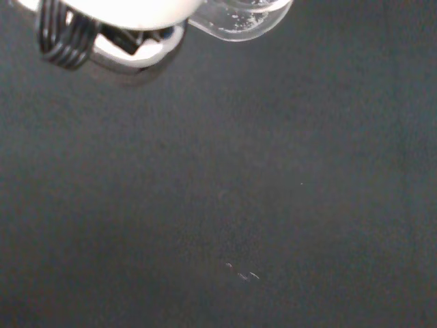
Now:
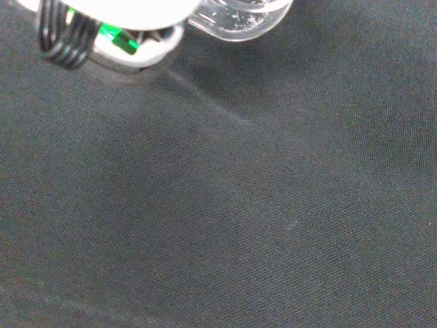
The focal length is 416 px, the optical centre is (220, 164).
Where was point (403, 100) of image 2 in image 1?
[285, 116]
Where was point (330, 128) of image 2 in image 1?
[242, 137]
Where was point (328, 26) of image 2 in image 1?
[236, 77]
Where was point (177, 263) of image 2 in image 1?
[161, 219]
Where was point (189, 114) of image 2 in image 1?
[159, 138]
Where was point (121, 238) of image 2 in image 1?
[129, 209]
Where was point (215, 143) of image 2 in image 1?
[176, 153]
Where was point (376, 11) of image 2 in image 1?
[265, 65]
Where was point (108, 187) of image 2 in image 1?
[118, 183]
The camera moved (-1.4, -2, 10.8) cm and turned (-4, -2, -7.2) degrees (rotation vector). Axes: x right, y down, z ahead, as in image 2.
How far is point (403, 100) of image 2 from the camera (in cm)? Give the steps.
Match in image 1: (285, 116)
Lens distortion: small
Corrected for the turn = (285, 116) rotated by (4, 2, 7.2) degrees = (308, 96)
Shift in x = 308 - 403 = -95 px
Pixels from centre = 308 - 220 = 88 px
Depth = (focal length * move right - pixels from centre * move ahead) / shift = (416 * (-1.4) - 88 * 10.8) / (-95) = (-582.4 - 950.4) / (-95) = -1532.8 / (-95) = 16.1 cm
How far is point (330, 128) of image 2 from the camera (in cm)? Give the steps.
Match in image 1: (242, 137)
Lens distortion: small
Corrected for the turn = (242, 137) rotated by (4, 2, 7.2) degrees = (262, 112)
Shift in x = 262 - 330 = -68 px
Pixels from centre = 262 - 220 = 42 px
Depth = (focal length * move right - pixels from centre * move ahead) / shift = (416 * (-1.4) - 42 * 10.8) / (-68) = (-582.4 - 453.6) / (-68) = -1036 / (-68) = 15.2 cm
